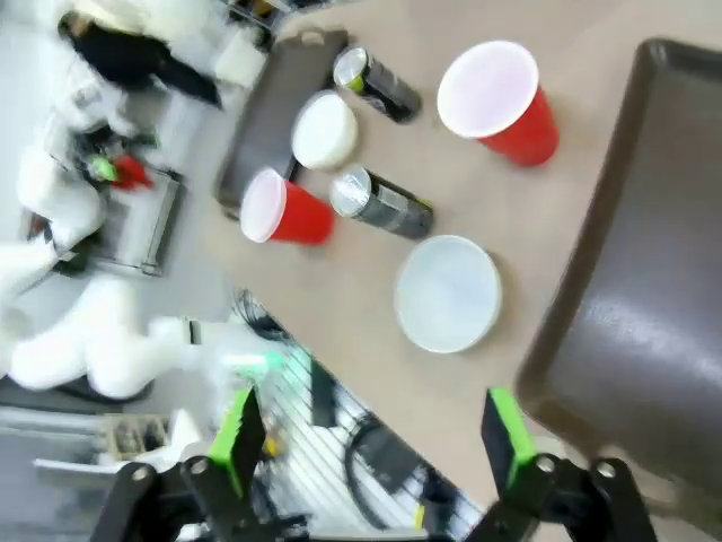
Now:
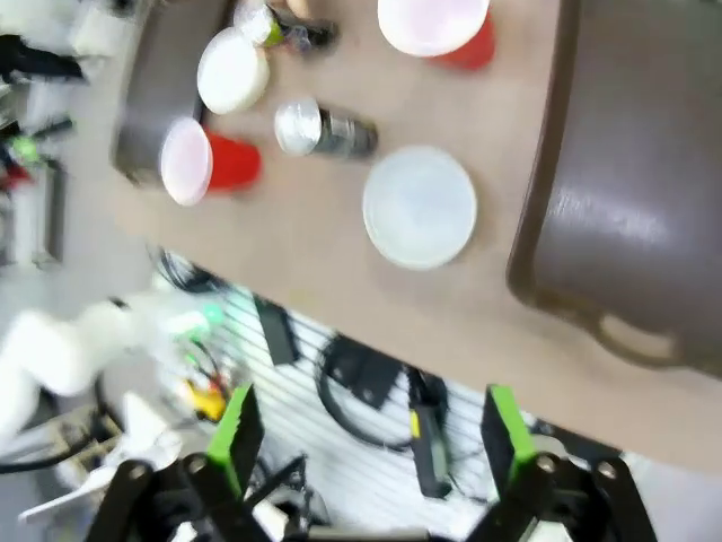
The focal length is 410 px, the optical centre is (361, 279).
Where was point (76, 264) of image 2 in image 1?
[177, 282]
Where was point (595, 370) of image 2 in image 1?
hidden
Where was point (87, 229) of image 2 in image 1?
[196, 254]
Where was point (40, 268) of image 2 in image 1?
[142, 274]
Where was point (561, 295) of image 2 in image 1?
[568, 413]
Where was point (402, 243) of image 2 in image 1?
[427, 327]
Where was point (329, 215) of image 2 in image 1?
[378, 288]
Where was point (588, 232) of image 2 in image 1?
[609, 352]
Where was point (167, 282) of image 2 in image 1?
[243, 321]
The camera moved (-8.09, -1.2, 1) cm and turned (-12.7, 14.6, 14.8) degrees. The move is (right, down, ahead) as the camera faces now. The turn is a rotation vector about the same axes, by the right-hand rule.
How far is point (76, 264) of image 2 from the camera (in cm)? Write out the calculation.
Same point in image 1: (177, 282)
Lens distortion: too large to triangulate
Estimated depth ≈ 282.3 cm
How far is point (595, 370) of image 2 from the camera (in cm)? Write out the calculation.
Same point in image 1: hidden, so can't triangulate
Estimated depth ≈ 35.7 cm
